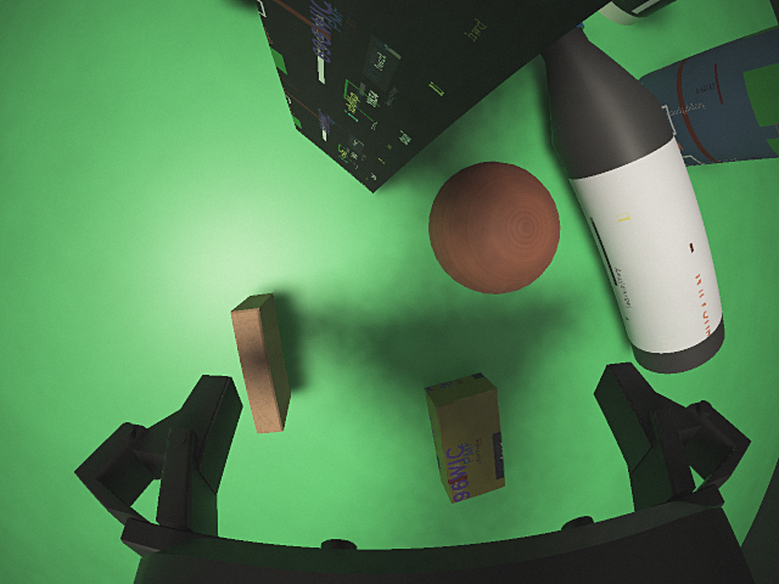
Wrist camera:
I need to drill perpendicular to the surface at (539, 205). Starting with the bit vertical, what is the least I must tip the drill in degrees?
26°
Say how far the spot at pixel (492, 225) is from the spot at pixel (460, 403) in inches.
3.4 inches
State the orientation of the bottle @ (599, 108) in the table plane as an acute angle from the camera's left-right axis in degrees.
60°
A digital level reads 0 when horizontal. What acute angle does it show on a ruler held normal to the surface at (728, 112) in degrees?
0°
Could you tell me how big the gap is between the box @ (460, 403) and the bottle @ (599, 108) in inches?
3.3 inches
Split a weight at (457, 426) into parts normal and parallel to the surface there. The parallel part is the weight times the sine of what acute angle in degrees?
0°
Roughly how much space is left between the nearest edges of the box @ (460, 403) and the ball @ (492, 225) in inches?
1.9 inches
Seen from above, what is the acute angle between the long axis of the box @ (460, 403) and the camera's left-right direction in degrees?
79°
